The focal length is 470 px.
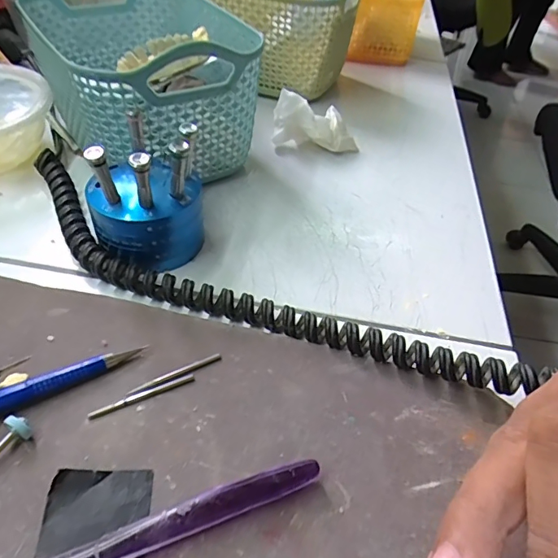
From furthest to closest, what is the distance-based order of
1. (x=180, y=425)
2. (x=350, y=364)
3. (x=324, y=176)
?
(x=324, y=176) > (x=350, y=364) > (x=180, y=425)

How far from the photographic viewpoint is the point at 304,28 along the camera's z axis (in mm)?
360

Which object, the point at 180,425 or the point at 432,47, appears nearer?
the point at 180,425

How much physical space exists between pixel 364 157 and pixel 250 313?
7.48 inches

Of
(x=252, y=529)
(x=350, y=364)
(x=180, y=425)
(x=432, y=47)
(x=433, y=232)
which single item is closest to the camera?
(x=252, y=529)

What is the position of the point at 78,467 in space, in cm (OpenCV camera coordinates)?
(-7.4, 7.0, 17.5)

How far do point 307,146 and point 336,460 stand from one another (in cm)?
24.3

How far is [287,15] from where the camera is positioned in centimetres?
35.8

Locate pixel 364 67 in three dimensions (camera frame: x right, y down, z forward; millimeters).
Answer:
(88, -217, 486)

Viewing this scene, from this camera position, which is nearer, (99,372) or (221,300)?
(99,372)

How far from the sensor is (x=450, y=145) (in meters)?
0.387

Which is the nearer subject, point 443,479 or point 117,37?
point 443,479

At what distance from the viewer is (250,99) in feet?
0.943

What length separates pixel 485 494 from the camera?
0.394 feet

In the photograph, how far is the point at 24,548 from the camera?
156 mm

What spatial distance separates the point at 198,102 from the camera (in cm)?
26.6

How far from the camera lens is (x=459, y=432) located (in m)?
0.197

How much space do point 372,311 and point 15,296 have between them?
0.179 m

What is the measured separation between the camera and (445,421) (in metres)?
0.200

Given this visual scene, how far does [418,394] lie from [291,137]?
0.726 ft

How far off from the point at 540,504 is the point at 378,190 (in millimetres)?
242

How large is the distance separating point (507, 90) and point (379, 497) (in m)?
2.804

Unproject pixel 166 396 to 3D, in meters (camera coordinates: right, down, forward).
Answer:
(-0.047, 0.049, 0.199)
